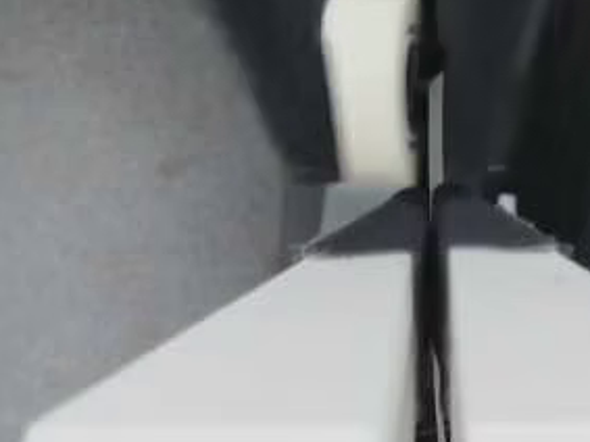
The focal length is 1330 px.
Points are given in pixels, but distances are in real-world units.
| straight-line distance the point at column 201, row 157 to the point at column 19, row 326 | 7.5 cm |
| the point at column 94, row 215 depth estimate | 41.2 cm |
| Euclidean the point at column 149, row 330–the point at column 244, row 130 | 6.7 cm |
| camera range to the point at column 244, row 130 | 40.6 cm |
